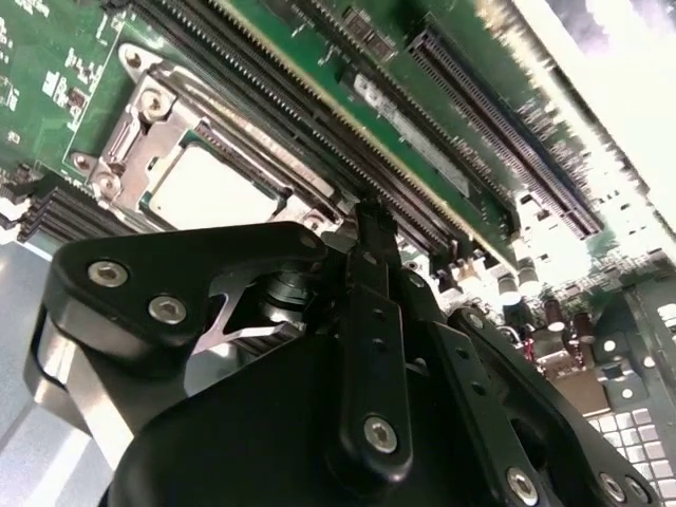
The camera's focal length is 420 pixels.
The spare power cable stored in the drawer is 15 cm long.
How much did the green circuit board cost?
Can't tell from the photo.
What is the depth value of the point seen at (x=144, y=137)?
145 millimeters
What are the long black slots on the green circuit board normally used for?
Plugging in memory modules or cards.
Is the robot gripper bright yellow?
No, the gripper is black.
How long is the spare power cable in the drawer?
15 cm.
